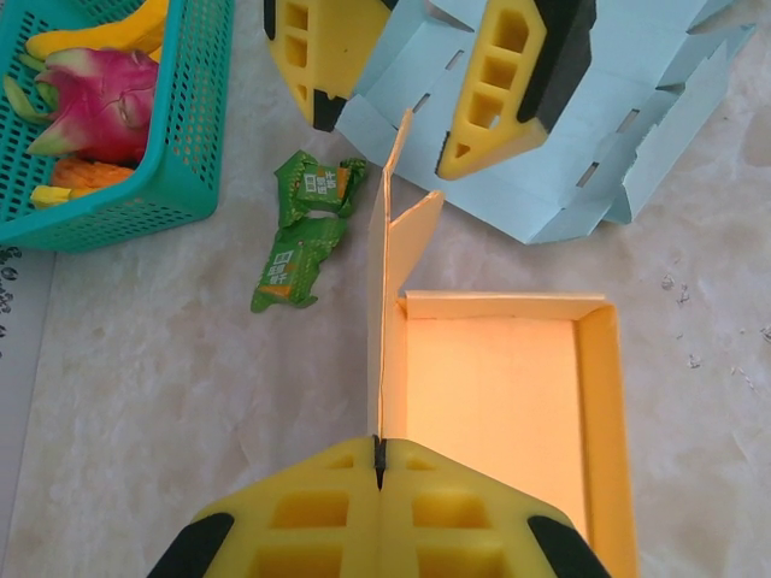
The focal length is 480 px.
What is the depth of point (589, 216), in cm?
27.1
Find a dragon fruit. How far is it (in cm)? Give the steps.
Position in the image: (105, 87)
Edges: (87, 159), (99, 50)
Apparent span = √((99 − 87)² + (159 − 50)²) = 110 px
Physical span ≈ 9.5 cm
Depth = focal length × physical span ÷ apparent span = 480 × 9.5 ÷ 110 = 41.5 cm
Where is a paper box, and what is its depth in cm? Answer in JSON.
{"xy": [501, 382], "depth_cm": 27.0}
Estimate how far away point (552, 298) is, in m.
0.244
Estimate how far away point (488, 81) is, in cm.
15.2
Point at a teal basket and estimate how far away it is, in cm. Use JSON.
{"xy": [172, 192], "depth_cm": 37.5}
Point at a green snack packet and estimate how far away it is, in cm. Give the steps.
Position in the image: (306, 243)
Edges: (269, 254), (317, 274)
Apparent span = √((317 − 269)² + (274 − 254)²) = 52 px
Physical span ≈ 4.1 cm
Depth = focal length × physical span ÷ apparent span = 480 × 4.1 ÷ 52 = 37.8 cm
